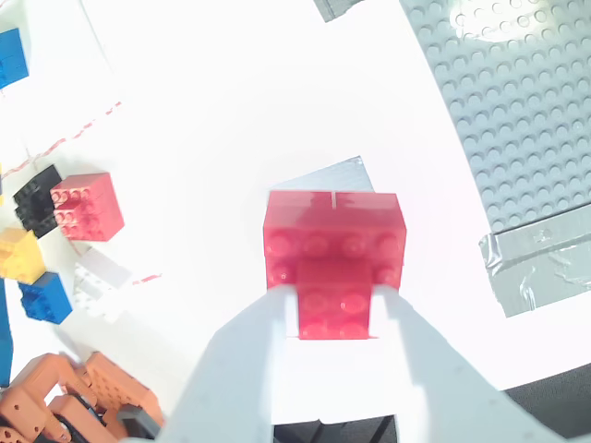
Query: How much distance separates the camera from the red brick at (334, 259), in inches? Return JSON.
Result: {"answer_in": 4.6}
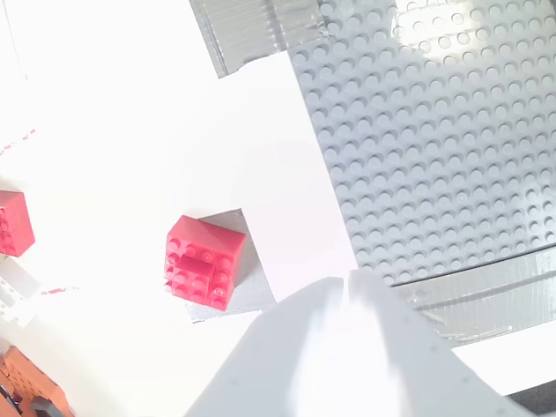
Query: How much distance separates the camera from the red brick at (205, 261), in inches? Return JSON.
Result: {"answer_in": 8.1}
